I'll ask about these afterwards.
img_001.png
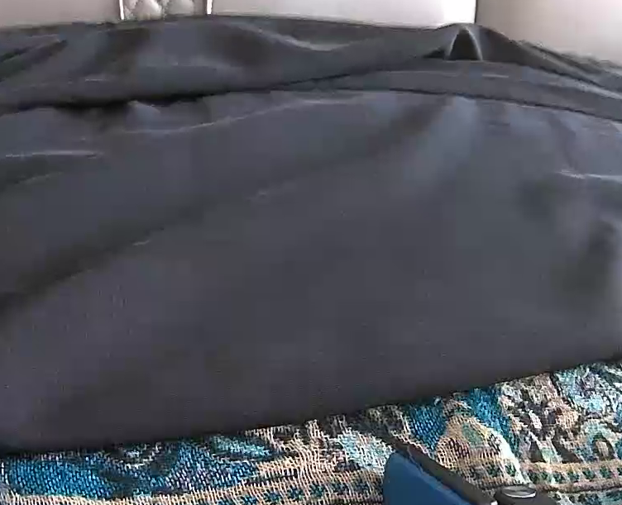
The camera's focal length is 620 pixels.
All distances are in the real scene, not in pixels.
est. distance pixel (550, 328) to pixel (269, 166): 12 centimeters
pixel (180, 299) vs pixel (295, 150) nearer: pixel (180, 299)
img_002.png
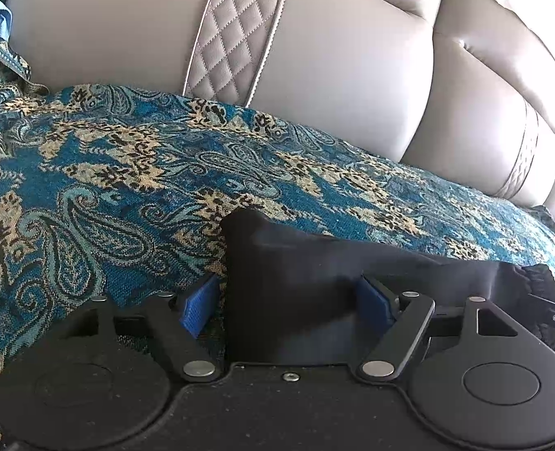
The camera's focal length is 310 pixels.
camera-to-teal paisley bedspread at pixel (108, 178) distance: 19 centimeters
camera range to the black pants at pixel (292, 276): 14 centimeters
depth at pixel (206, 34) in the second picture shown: 29 centimeters
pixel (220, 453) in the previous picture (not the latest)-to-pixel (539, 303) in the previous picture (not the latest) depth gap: 4 centimeters
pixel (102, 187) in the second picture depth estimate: 19 centimeters
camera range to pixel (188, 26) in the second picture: 28 centimeters
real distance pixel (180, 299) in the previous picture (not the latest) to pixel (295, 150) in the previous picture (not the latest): 9 centimeters
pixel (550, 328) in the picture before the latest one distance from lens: 20 centimeters
